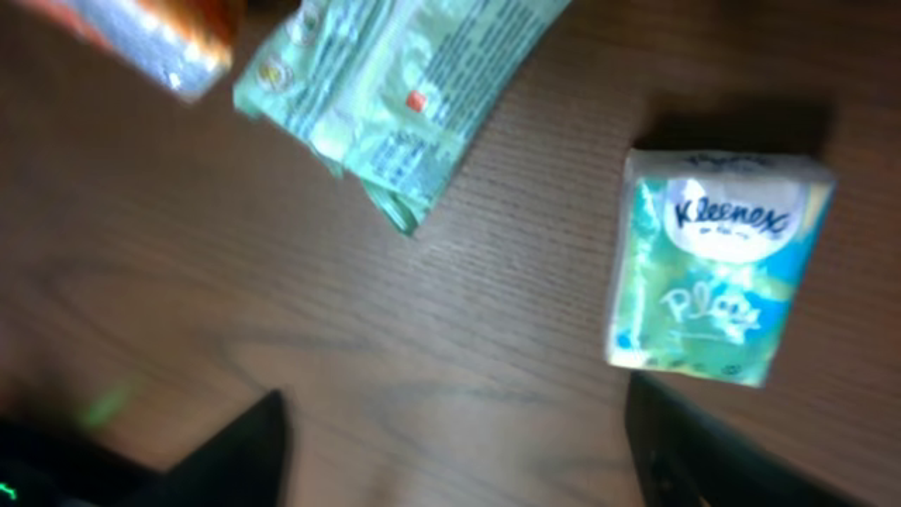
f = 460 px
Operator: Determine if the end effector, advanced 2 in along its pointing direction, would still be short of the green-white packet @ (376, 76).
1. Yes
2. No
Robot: 1. Yes
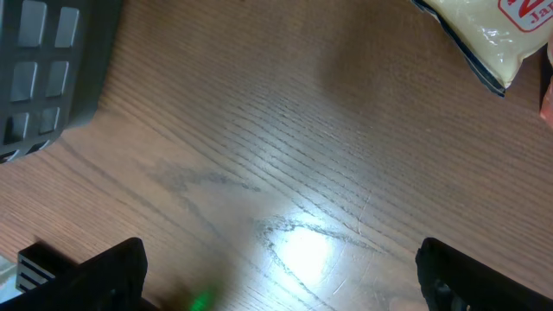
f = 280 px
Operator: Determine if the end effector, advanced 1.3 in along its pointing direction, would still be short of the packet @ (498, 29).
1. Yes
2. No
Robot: 1. Yes
